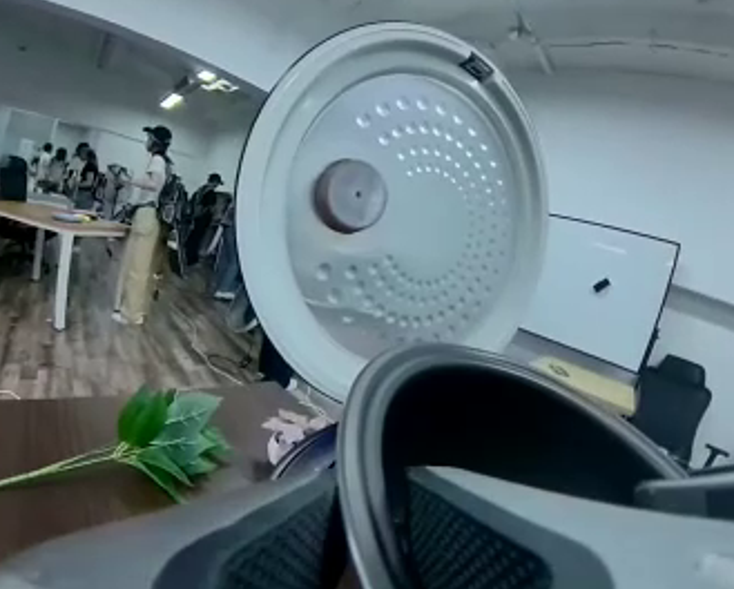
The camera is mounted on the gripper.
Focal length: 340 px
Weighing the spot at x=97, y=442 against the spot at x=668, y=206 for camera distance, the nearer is the spot at x=97, y=442.
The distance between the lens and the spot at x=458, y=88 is 0.22 m.
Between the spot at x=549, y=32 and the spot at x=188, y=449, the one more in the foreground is the spot at x=188, y=449.
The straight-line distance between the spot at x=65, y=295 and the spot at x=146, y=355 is 0.74 m.
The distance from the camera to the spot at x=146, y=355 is 2.01 m.
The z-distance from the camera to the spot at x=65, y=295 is 1.89 m.
